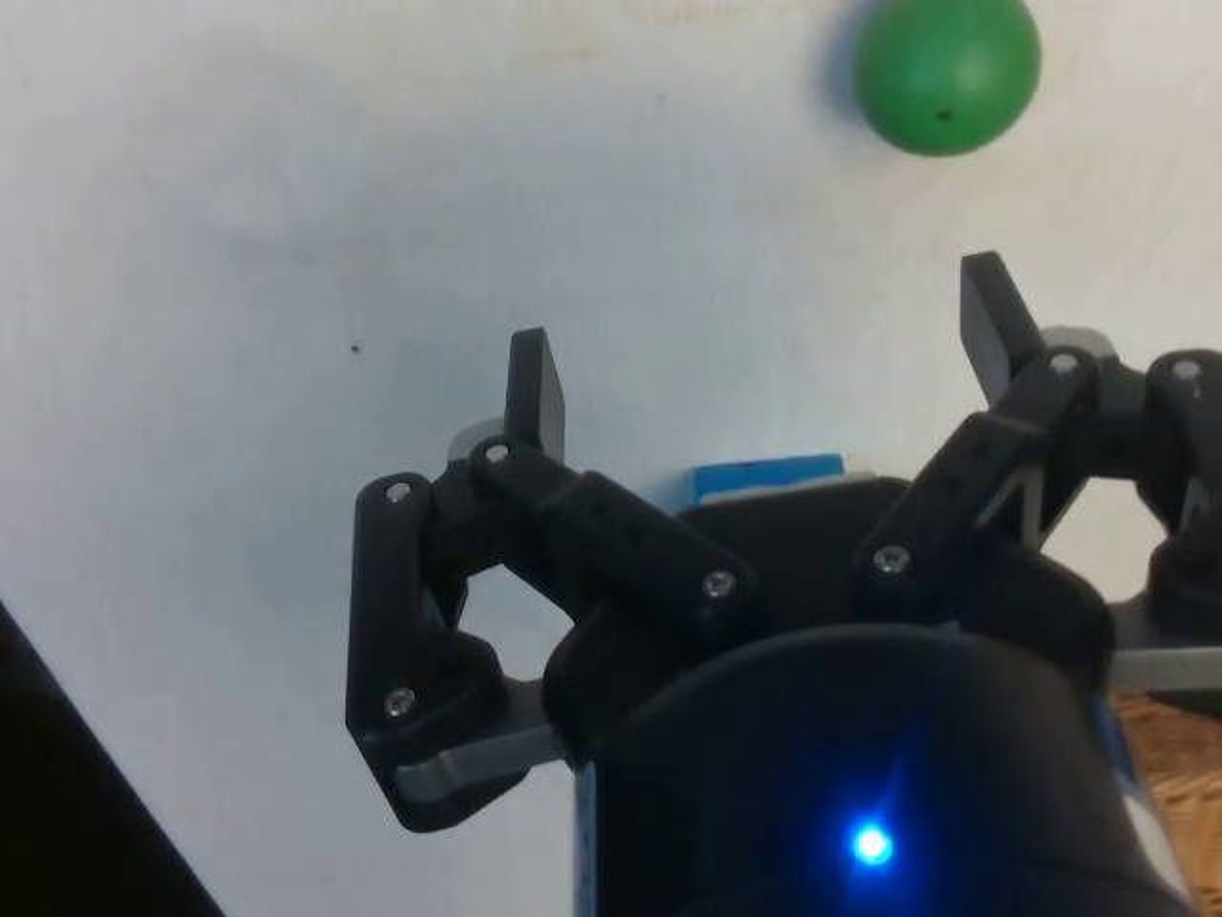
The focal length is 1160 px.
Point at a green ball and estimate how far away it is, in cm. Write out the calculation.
Position in the image: (948, 71)
Opposite edges: (856, 77), (1037, 77)
Size in pixels = 1037 - 856 = 181 px
Real size ≈ 4.2 cm
Depth = focal length · real size / size in pixels = 1160 · 4.2 / 181 = 26.9 cm
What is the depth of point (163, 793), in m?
0.513
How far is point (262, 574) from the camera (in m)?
0.429
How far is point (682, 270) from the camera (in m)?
0.346
